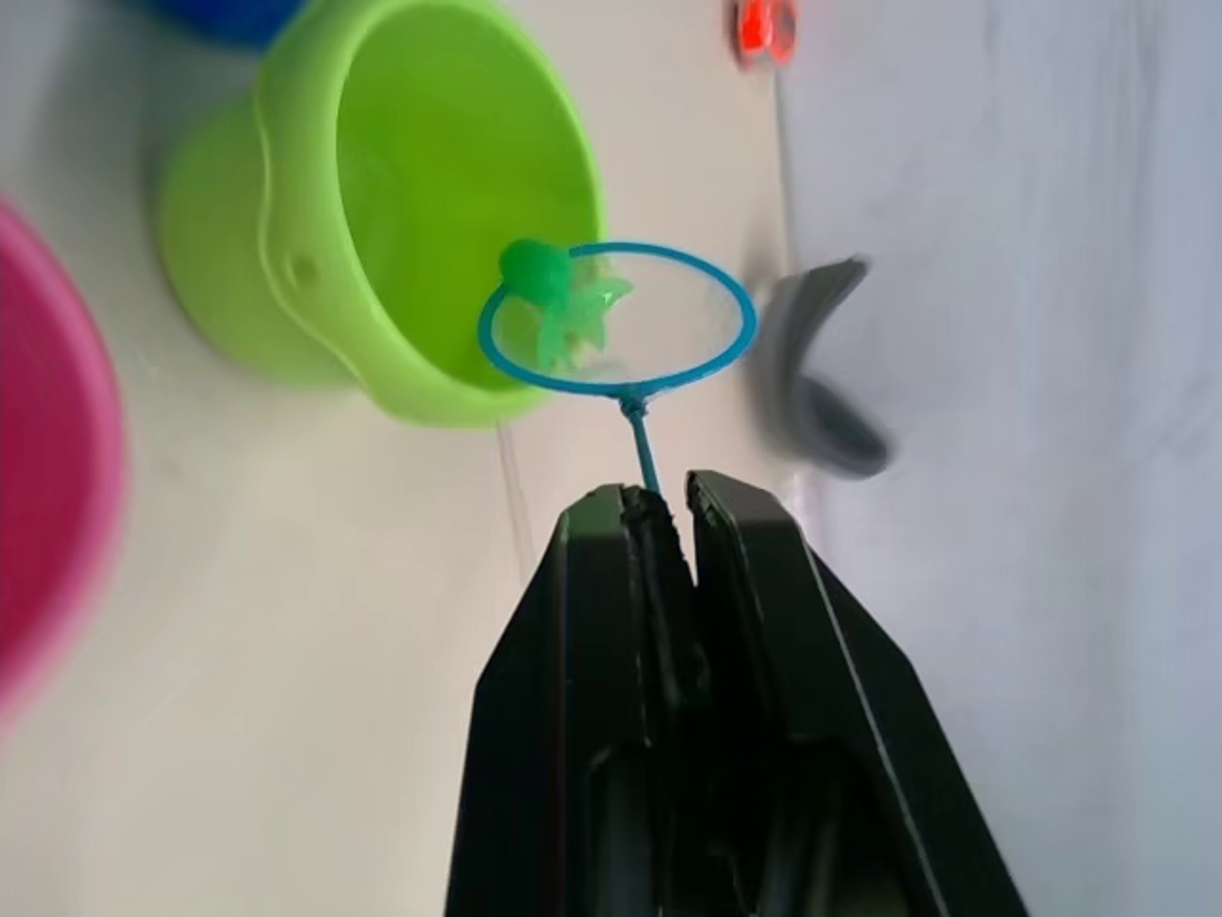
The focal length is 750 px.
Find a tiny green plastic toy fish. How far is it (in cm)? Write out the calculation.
Location: (537, 268)
Opposite edges: (507, 287), (604, 336)
Size in the image = sqrt((604 - 507)^2 + (336 - 287)^2) = 109 px
Actual size: about 2.7 cm
Distance from the camera = focal length * actual size / size in the image = 750 * 2.7 / 109 = 18.6 cm
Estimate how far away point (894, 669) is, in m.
0.06
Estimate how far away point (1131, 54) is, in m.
0.49
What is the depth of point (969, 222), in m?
0.56
